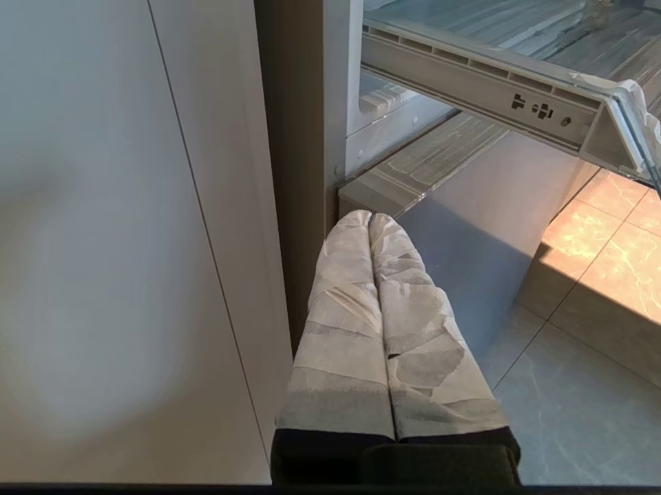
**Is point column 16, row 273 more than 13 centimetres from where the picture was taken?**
yes

